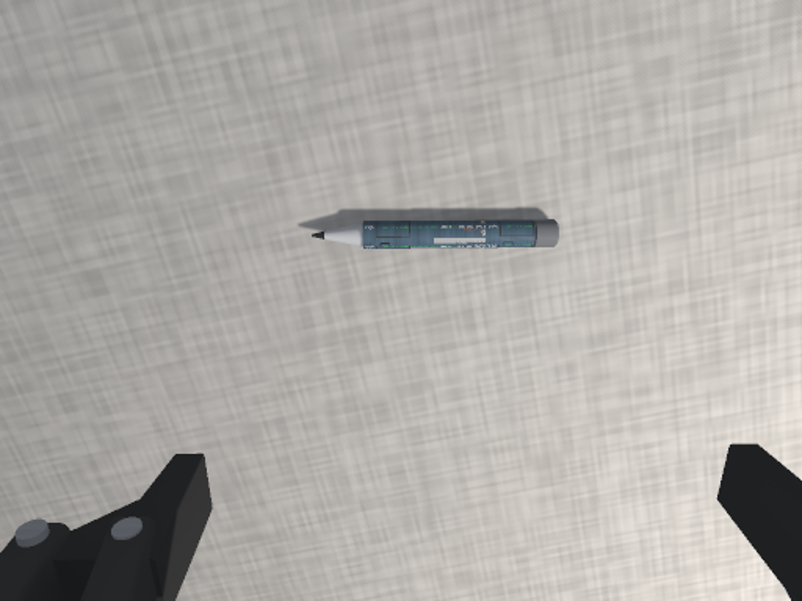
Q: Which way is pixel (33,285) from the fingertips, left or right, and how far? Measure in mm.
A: Left 186 mm
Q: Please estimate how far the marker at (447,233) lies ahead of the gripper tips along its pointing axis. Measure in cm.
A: 16.2 cm
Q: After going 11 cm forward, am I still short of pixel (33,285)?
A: Yes
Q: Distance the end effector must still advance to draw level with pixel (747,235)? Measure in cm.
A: 17.5 cm
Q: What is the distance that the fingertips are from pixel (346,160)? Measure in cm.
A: 18.3 cm
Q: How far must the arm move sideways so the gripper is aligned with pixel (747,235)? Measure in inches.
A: Right 6.1 in
